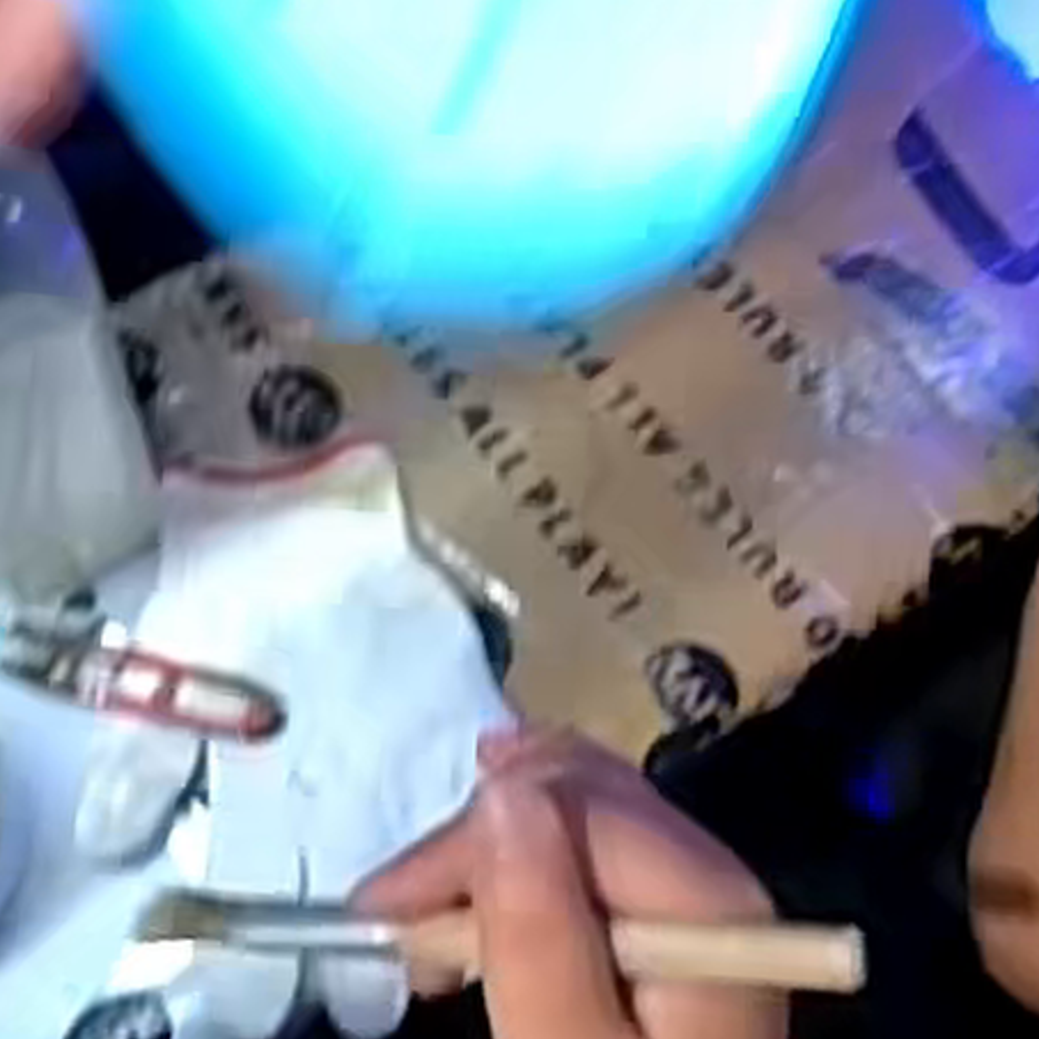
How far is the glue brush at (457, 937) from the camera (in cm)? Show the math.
Edges: (133, 928), (865, 963)
True size across the view ≈ 14.7 cm
Size in pixels = √((865 - 133)² + (963 - 928)²) = 733 px
Focal length ≈ 1810 px
Depth = focal length · true size / size in pixels = 1810 · 14.7 / 733 = 36.3 cm
